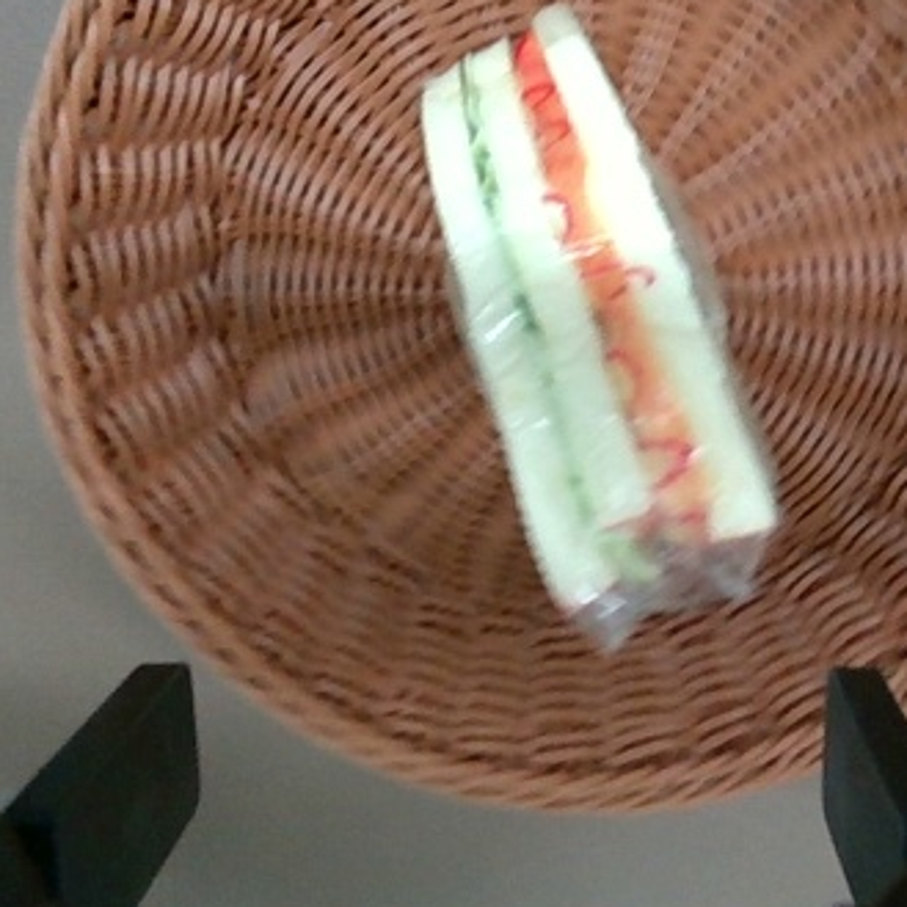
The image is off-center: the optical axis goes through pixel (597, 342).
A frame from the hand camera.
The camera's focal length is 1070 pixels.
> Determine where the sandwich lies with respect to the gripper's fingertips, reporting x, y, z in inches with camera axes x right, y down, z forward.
0.4, -2.1, 2.4
